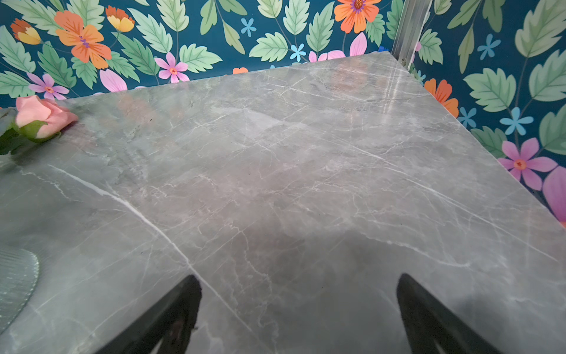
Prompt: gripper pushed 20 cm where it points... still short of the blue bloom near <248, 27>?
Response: Yes

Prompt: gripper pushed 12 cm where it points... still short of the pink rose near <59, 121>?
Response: Yes

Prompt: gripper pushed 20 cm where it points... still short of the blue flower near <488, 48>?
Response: Yes

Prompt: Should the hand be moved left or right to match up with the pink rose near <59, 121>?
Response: Left

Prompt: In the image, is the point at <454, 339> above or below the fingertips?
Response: Below

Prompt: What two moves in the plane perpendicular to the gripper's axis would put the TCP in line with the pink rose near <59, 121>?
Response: Left 34.6 cm, then up 2.0 cm

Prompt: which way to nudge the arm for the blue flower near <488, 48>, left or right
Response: Right

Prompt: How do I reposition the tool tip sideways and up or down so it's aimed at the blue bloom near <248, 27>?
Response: Left 8.1 cm, then up 14.6 cm

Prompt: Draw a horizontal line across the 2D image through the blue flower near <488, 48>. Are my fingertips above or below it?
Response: Below

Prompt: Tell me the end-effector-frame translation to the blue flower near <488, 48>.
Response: Right 27.1 cm, then up 10.9 cm, then forward 25.9 cm

